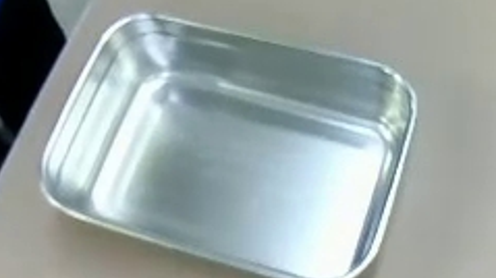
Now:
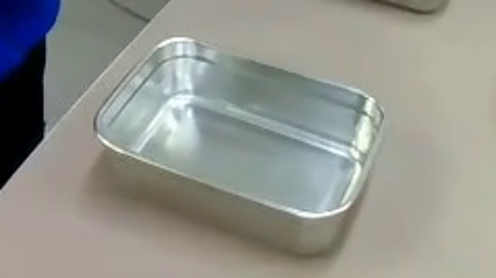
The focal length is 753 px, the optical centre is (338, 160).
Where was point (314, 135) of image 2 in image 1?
[330, 111]
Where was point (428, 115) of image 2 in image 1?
[480, 47]
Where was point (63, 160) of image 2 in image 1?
[29, 192]
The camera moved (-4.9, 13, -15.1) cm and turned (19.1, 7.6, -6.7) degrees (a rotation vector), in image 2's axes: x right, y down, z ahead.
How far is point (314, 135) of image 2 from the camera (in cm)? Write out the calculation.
In image 1: (330, 111)
Lens distortion: small
Without the rotation = (330, 111) rotated by (-19.1, -7.6, 6.7) degrees = (217, 361)
Disparity in y = 361 - 135 = 226 px
Pixels from centre = 361 - 160 = 201 px
Depth = (focal length * move down - pixels from centre * move ahead) / disparity = (753 * 13 - 201 * (-15.1)) / 226 = (9789 - (-3035.1)) / 226 = 12824.1 / 226 = 56.7 cm
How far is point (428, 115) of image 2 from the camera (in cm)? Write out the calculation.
In image 1: (480, 47)
Lens distortion: small
Without the rotation = (480, 47) rotated by (-19.1, -7.6, 6.7) degrees = (376, 312)
Disparity in y = 312 - 115 = 197 px
Pixels from centre = 312 - 160 = 152 px
Depth = (focal length * move down - pixels from centre * move ahead) / disparity = (753 * 13 - 152 * (-15.1)) / 197 = (9789 - (-2295.2)) / 197 = 12084.2 / 197 = 61.3 cm
